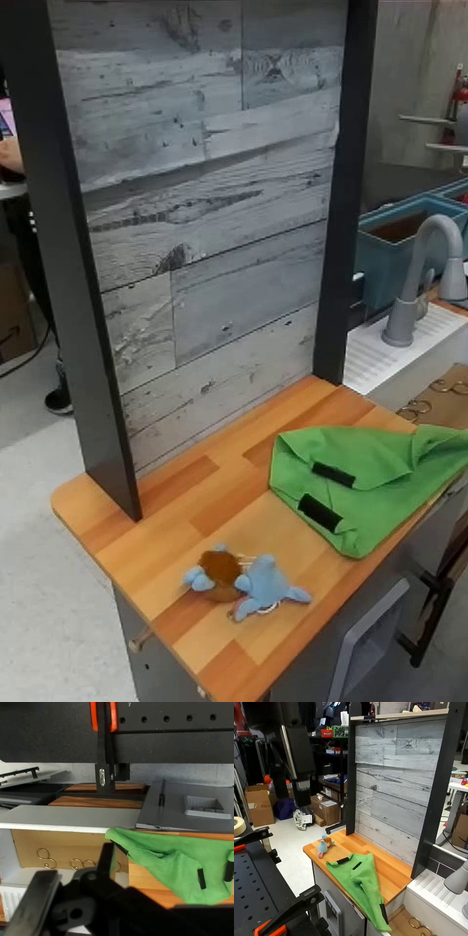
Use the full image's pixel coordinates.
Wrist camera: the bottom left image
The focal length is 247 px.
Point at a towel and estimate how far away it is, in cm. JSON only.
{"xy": [170, 857], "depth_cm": 48.3}
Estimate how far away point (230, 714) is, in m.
0.265
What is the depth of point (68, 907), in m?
0.110
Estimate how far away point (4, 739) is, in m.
0.336
